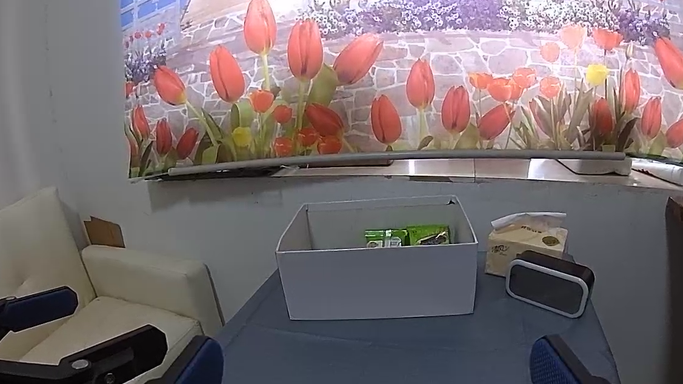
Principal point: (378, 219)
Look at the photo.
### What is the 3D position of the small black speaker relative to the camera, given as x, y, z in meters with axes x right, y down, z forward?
(0.249, 0.073, 0.521)

